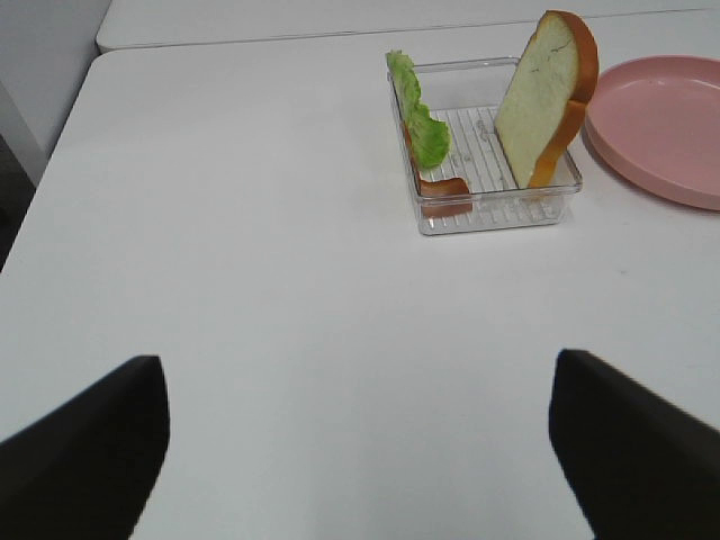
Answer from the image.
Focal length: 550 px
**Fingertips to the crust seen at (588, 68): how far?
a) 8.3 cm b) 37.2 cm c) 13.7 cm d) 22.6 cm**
b) 37.2 cm

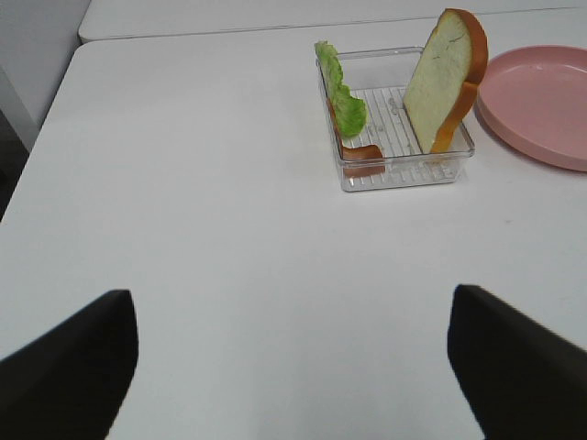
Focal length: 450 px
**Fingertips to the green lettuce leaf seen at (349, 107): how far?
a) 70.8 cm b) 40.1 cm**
b) 40.1 cm

